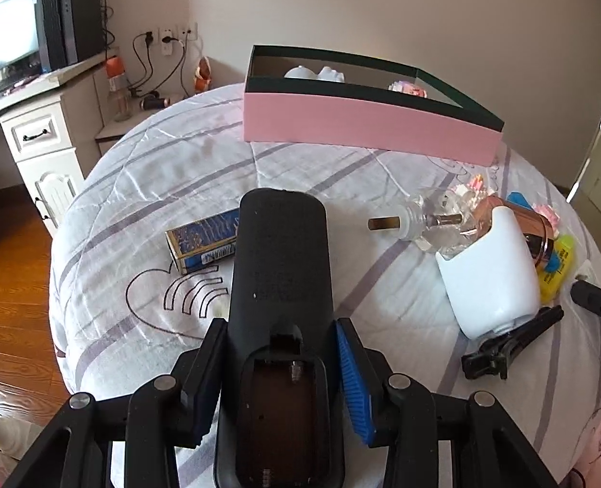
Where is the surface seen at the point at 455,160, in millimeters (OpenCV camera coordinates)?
(170, -91, 282)

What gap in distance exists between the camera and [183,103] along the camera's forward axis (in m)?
0.314

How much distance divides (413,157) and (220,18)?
120.8 cm

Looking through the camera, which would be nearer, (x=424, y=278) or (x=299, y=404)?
(x=299, y=404)

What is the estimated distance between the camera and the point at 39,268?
90.1 cm

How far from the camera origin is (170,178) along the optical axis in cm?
19.3

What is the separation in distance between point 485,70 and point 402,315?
6.212 feet

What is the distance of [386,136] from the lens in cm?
26.1

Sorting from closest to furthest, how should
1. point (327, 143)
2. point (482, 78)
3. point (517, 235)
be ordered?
point (517, 235), point (327, 143), point (482, 78)

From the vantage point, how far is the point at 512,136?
1.629 metres

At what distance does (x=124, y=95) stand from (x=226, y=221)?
43.73 inches

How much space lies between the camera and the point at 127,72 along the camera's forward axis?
1.008m

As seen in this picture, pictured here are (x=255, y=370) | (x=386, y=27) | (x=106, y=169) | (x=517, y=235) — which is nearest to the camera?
(x=255, y=370)

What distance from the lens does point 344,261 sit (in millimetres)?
157

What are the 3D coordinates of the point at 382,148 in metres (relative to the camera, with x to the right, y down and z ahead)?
(0.080, -0.092, 0.269)

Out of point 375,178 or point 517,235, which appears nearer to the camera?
point 517,235

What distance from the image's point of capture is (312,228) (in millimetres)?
136

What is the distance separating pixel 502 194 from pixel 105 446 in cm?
33.8

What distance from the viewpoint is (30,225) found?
41.34 inches

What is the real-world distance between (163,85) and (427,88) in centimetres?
118.6

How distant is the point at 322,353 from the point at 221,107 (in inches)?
11.81

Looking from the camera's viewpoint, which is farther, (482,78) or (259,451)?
(482,78)

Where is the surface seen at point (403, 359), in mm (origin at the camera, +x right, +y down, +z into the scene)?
(46, 51, 118)
